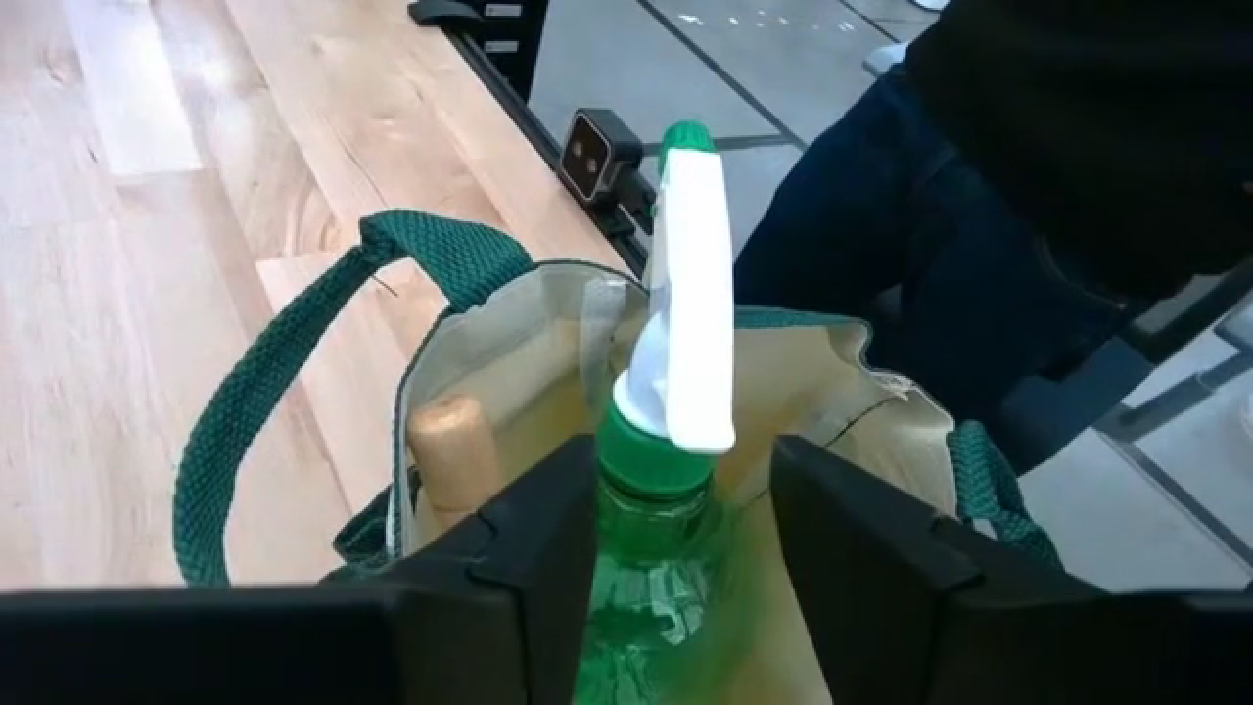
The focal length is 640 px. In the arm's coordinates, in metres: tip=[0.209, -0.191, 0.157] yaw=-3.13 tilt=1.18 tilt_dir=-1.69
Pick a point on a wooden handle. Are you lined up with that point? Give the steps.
Wooden handle: pixel (455, 449)
Going straight down, the gripper lands at: (636, 560)
Gap right in the image ≈ -0.041 m
Gap up in the image ≈ 0.013 m
Image right, in the arm's axes = (cos(yaw), sin(yaw)) = (cos(-3.13), sin(-3.13)) = (-1.000, -0.012)
Image up, in the arm's axes = (-sin(yaw), cos(yaw)) = (0.012, -1.000)
Move = gap right × image right + gap up × image up = -0.041 × (-1.000, -0.012) + 0.013 × (0.012, -1.000) = (0.041, -0.013) m
Goal = tip + move = (0.209, -0.191) + (0.041, -0.013) = (0.250, -0.204) m
Length of the move = √(0.041² + (-0.013)²) = 0.043 m
Lined up (within 0.02 m)? 0.043 ≥ 0.02, so no
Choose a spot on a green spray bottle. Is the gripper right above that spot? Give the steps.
Green spray bottle: pixel (656, 529)
Going straight down, the gripper lands at: (636, 560)
Gap right in the image ≈ 0.003 m
Gap up in the image ≈ 0.005 m
Image right, in the arm's axes = (cos(yaw), sin(yaw)) = (cos(-3.13), sin(-3.13)) = (-1.000, -0.012)
Image up, in the arm's axes = (-sin(yaw), cos(yaw)) = (0.012, -1.000)
Move = gap right × image right + gap up × image up = 0.003 × (-1.000, -0.012) + 0.005 × (0.012, -1.000) = (-0.003, -0.005) m
Goal = tip + move = (0.209, -0.191) + (-0.003, -0.005) = (0.206, -0.196) m
Length of the move = √((-0.003)² + (-0.005)²) = 0.006 m
Lined up (within 0.02 m)? 0.006 < 0.02, so yes
